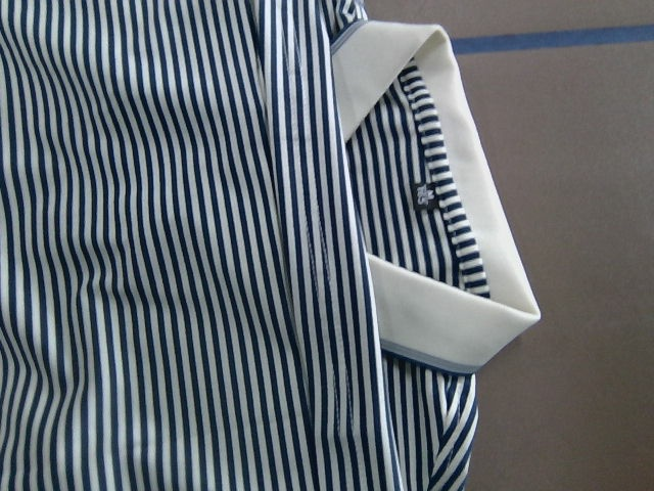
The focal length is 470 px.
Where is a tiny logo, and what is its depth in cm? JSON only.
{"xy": [425, 199], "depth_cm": 23.2}
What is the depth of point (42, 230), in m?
0.229
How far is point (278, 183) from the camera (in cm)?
22.6
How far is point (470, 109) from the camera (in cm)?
25.4
